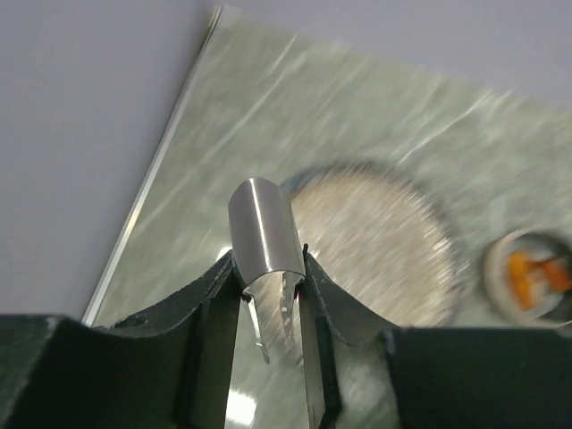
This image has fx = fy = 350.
1. For the speckled plate at (376, 232), what's the left/right correction for the gripper, in inches?
5 inches to the right.
2. how much further does the gripper need to advance to be level with the speckled plate at (376, 232)
Measure in inches.
Approx. 8 inches.
